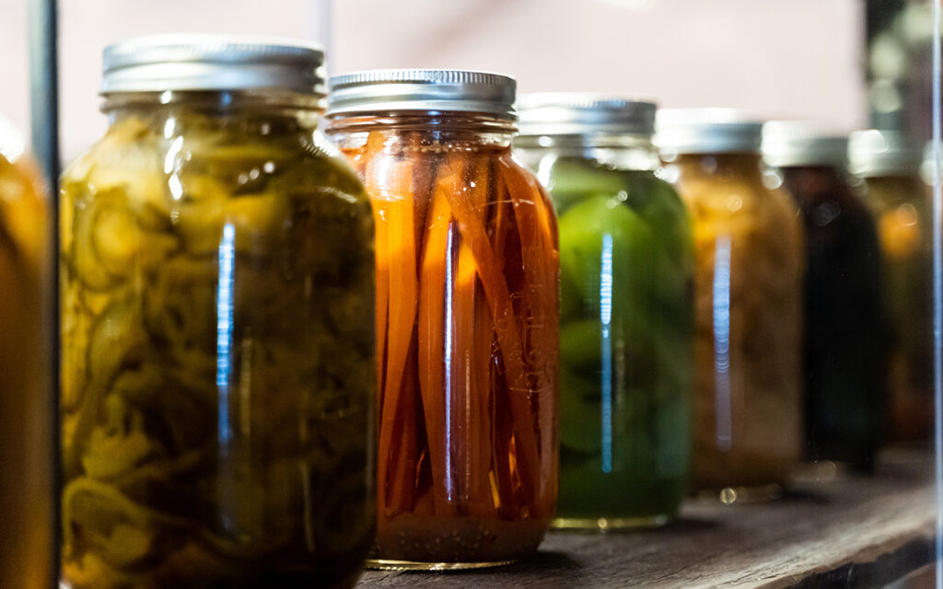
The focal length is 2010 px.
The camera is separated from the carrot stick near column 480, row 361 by 0.898 metres.
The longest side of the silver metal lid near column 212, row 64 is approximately 0.089 metres.
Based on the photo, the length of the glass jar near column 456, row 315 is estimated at 0.223 metres.
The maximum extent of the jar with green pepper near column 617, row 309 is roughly 0.220 metres.
